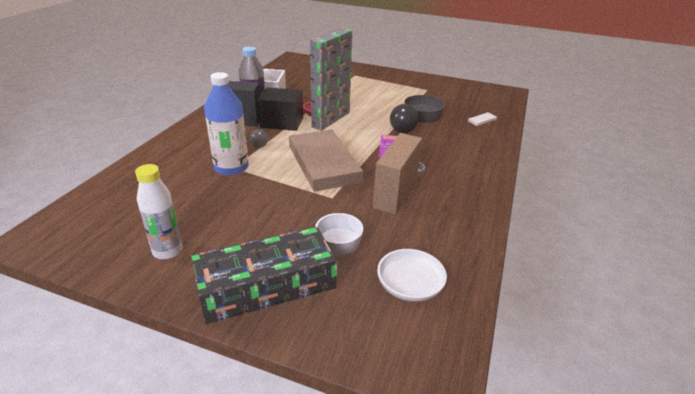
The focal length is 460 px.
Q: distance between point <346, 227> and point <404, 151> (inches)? 7
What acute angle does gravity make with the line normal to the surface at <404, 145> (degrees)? 0
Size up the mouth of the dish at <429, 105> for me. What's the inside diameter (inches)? 4
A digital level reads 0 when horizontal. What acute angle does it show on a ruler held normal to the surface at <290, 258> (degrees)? 90
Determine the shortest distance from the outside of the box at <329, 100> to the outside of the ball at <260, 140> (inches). 5
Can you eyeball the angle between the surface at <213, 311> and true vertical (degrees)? 0
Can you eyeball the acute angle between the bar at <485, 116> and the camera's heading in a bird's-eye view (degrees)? 54
